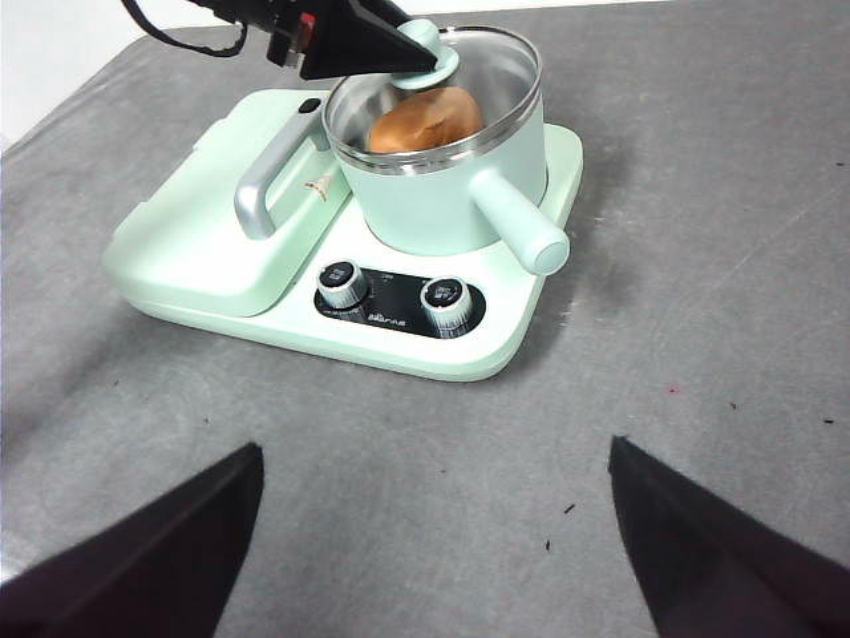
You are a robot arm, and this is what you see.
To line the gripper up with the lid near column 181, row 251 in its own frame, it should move 200 mm left and 51 mm down.
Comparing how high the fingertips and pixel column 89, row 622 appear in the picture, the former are higher.
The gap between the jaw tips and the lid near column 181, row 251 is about 410 mm.
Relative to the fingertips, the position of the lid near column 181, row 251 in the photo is higher.
